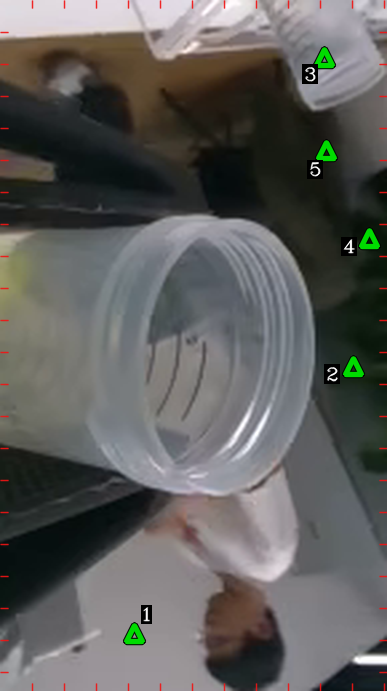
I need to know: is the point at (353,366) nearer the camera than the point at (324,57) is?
no
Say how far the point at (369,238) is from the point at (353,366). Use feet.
1.6
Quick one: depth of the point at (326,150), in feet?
10.1
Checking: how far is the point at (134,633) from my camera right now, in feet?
10.8
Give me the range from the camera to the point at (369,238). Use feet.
9.7
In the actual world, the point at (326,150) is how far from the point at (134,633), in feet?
6.2
